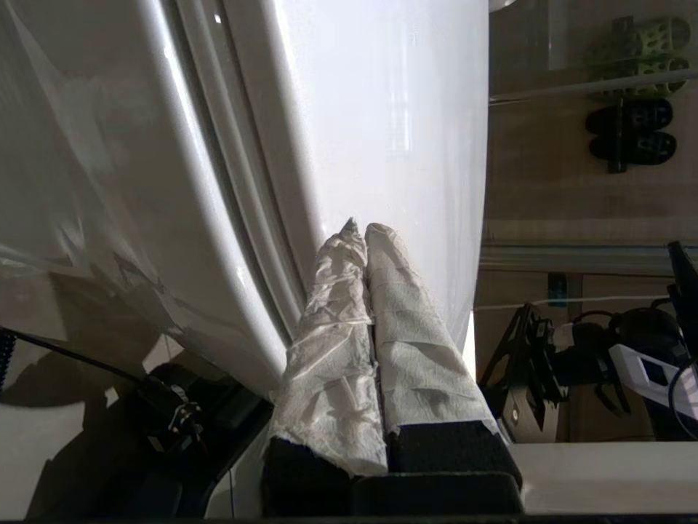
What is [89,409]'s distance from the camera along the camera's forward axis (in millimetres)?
571

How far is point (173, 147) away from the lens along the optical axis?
0.176 metres

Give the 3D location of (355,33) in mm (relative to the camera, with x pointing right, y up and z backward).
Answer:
(3, 98, -206)

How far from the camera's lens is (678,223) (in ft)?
3.684

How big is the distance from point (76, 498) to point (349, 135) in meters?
0.594

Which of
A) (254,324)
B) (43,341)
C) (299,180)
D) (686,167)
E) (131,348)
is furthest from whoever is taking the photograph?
(686,167)

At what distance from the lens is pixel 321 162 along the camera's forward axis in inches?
7.15

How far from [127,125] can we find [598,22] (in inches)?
63.05

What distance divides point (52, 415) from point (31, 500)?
0.311 ft

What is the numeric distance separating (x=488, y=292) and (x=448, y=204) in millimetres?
1033

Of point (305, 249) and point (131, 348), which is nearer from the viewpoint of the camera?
point (305, 249)

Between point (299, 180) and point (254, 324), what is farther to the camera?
point (254, 324)

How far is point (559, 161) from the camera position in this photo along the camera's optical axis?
1561 millimetres

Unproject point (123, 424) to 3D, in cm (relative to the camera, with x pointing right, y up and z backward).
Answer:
(-30.5, -22.0, -61.3)

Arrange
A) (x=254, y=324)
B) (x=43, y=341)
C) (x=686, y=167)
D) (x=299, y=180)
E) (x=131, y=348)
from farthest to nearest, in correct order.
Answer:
(x=686, y=167) > (x=131, y=348) > (x=43, y=341) > (x=254, y=324) > (x=299, y=180)

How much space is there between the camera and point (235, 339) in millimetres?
234

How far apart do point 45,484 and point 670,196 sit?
1.674 m

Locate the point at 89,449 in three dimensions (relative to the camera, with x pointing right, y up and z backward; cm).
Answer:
(-32.8, -23.8, -57.0)

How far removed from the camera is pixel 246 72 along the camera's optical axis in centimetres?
16.2

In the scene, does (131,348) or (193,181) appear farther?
(131,348)

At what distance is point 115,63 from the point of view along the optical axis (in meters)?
0.170

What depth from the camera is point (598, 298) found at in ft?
4.021
